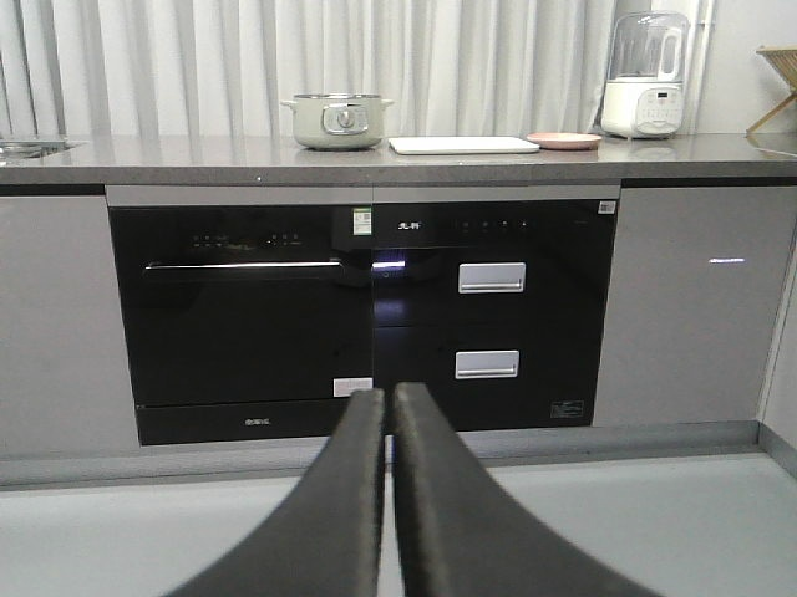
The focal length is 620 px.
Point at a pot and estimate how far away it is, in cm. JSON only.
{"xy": [330, 121], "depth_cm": 156.3}
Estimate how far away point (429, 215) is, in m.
1.46
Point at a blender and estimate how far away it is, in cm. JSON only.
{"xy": [643, 98], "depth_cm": 182.4}
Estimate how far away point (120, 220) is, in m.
1.39
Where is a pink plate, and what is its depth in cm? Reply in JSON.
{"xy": [546, 139], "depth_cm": 169.2}
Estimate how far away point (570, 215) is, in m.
1.49
